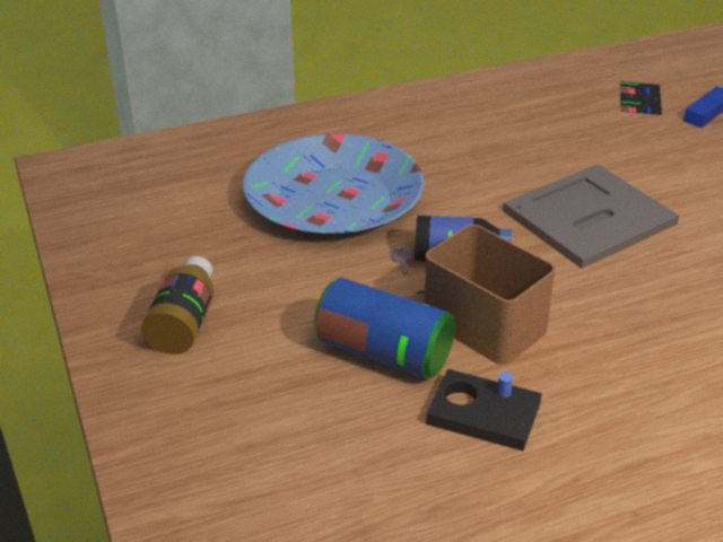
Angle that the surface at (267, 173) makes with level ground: 36 deg
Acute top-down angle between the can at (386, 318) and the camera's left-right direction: 28 deg
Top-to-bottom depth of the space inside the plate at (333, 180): 1 in
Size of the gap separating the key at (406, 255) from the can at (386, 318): 4 in
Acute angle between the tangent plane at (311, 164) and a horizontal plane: 34 deg
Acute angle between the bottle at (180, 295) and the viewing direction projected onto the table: 10 deg
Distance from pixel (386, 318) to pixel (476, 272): 6 in
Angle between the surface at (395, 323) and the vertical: 56 deg
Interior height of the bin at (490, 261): 3 in
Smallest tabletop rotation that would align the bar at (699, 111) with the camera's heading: 42 deg
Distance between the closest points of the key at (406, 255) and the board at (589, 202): 5 in
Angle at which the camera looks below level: 38 deg
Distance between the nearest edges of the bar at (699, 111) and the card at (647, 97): 1 in
